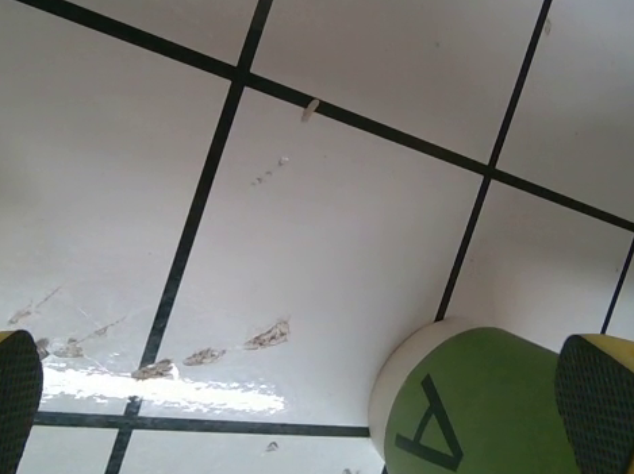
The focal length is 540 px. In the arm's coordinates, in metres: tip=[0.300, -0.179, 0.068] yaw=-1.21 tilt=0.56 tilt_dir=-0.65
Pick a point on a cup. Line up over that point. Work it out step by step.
Cup: at (471, 419)
Where the gripper would land: (194, 254)
Error right in the image ≈ 0.065 m
Error up in the image ≈ -0.046 m
Image right, in the arm's axes = (cos(yaw), sin(yaw)) = (cos(-1.21), sin(-1.21)) = (0.353, -0.936)
Image up, in the arm's axes = (-sin(yaw), cos(yaw)) = (0.936, 0.353)
Move = error right · image right + error up · image up = 0.065 · (0.353, -0.936) + (-0.046) · (0.936, 0.353) = (-0.020, -0.077) m
Target = tip + move = (0.300, -0.179) + (-0.020, -0.077) = (0.280, -0.256) m
Distance to move = √((-0.020)² + (-0.077)²) = 0.080 m
Lined up to begin with (within 0.02 m)? 0.080 ≥ 0.02, so no
